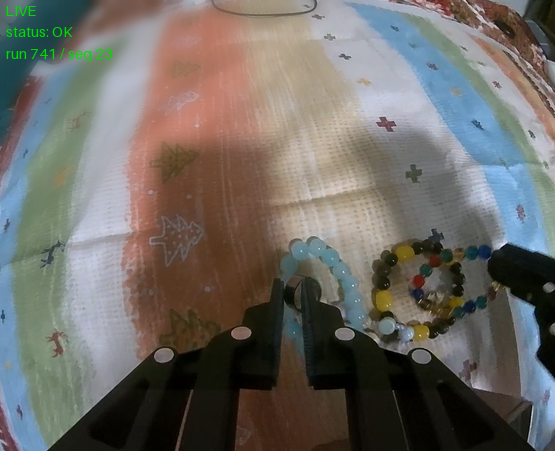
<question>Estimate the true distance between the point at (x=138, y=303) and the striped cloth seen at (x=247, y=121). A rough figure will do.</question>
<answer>Best guess: 7 inches.</answer>
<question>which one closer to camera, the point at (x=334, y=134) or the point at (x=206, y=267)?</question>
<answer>Going with the point at (x=206, y=267).</answer>
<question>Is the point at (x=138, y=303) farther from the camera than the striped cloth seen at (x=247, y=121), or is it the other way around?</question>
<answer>I think the striped cloth seen at (x=247, y=121).</answer>
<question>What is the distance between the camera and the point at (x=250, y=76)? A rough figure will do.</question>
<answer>Depth: 9 inches.</answer>
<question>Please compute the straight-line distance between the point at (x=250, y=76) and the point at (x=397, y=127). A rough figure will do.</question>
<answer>They're about 6 inches apart.</answer>
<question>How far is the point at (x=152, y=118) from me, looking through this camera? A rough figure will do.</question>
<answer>8 inches, roughly.</answer>
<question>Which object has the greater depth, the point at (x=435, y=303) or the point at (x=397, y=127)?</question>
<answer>Probably the point at (x=397, y=127).</answer>
